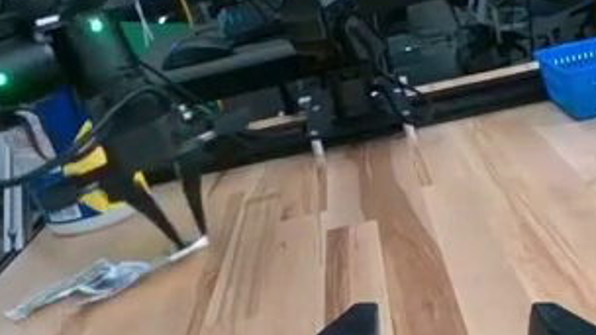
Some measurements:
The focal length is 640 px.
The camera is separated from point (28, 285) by 24 inches.
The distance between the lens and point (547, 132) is 25 inches.
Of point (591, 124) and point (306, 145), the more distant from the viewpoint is point (306, 145).
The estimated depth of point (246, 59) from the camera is 41 inches.
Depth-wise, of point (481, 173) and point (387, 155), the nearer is point (481, 173).
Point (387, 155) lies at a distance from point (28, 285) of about 14 inches.
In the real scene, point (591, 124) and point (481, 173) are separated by 6 inches, point to point.
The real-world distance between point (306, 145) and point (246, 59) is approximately 13 inches.
